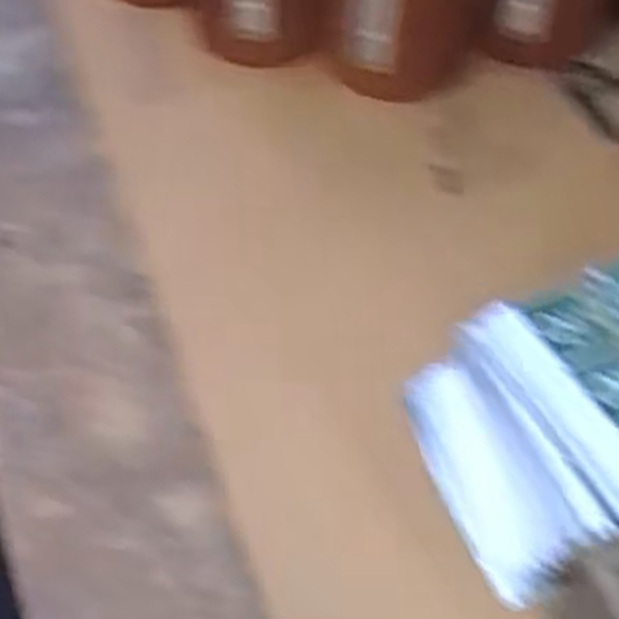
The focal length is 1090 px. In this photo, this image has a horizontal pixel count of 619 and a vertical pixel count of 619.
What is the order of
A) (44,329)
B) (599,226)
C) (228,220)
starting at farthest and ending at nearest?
1. (228,220)
2. (599,226)
3. (44,329)

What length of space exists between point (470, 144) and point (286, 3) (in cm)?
12.2

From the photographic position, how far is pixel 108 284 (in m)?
0.530

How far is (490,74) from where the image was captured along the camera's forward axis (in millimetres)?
631

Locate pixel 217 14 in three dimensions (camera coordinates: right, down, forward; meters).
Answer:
(-0.051, -0.161, 0.611)

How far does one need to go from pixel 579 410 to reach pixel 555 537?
48 millimetres

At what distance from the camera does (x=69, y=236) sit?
55.4cm

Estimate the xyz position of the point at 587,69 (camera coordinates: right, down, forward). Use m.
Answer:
(0.157, -0.135, 0.628)

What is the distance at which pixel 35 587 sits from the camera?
16.77 inches

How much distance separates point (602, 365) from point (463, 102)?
23.2 cm

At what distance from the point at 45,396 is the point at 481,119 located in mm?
276

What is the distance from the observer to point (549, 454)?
406mm

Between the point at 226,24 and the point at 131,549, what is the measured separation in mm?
309

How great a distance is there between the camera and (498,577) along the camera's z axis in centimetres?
41.3

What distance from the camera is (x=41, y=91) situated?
63.1 cm

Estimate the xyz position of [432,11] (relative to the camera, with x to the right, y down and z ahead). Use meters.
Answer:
(0.066, -0.159, 0.598)

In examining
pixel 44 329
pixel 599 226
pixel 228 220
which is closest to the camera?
pixel 44 329

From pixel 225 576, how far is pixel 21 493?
0.305 feet

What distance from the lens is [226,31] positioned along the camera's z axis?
616 millimetres

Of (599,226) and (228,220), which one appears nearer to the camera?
(599,226)

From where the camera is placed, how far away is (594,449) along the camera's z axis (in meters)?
0.394

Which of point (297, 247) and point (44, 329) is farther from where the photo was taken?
point (297, 247)
